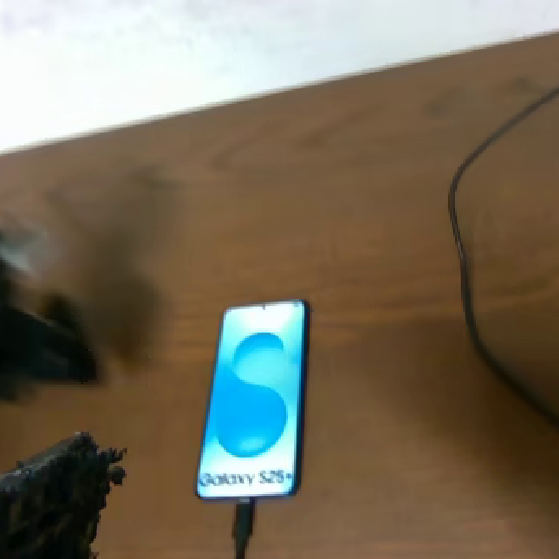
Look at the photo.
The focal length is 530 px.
What length does the phone have? (in cm) 15.5cm
